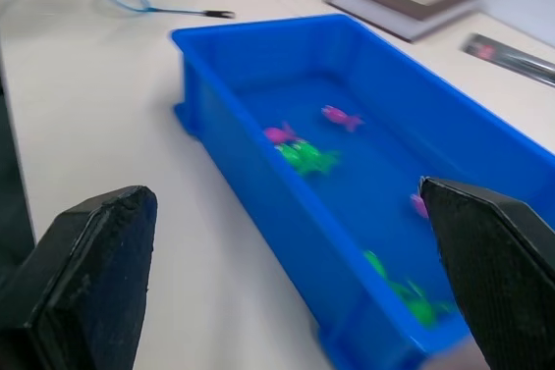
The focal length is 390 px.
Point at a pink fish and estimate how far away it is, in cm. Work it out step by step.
Position in the image: (333, 115)
Endpoints: (322, 113), (358, 124)
Size in pixels = sqrt((358 - 322)^2 + (124 - 113)^2) = 38 px
Actual size ≈ 3.5 cm
Distance = focal length * actual size / size in pixels = 390 * 3.5 / 38 = 35.9 cm
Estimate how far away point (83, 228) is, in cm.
6.7
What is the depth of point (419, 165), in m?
0.334
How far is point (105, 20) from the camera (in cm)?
47.7
